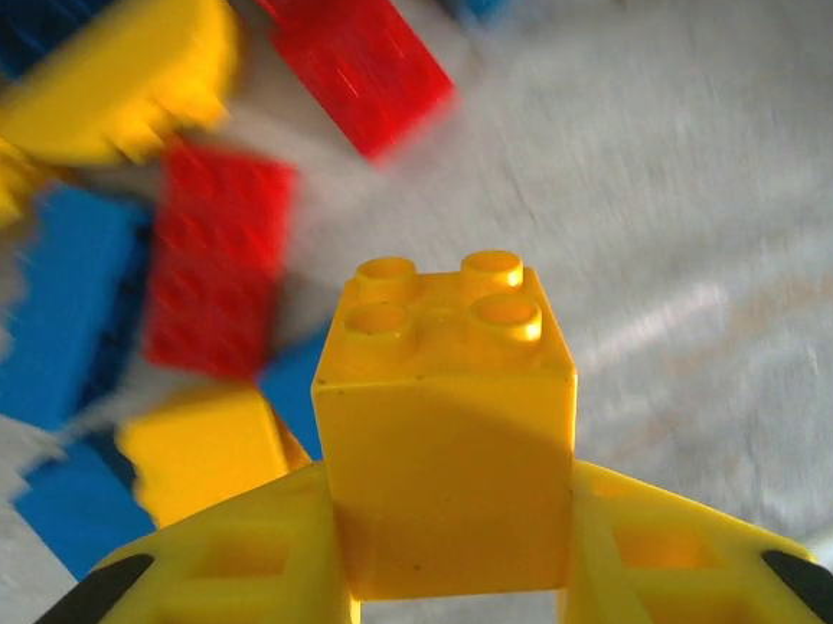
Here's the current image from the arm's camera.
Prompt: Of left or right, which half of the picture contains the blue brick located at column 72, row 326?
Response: Left

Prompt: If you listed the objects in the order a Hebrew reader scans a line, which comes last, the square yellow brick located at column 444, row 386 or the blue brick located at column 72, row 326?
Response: The blue brick

